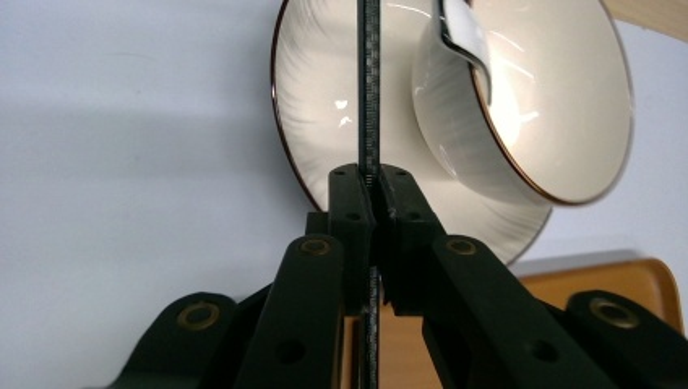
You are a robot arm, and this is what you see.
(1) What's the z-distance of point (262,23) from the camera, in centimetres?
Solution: 17.1 cm
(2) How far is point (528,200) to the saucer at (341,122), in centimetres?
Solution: 9.3 cm
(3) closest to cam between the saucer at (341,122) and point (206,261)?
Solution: point (206,261)
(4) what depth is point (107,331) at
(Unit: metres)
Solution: 0.134 m
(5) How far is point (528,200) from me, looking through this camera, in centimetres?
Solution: 14.5 cm
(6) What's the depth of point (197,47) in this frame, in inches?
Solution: 6.2 in
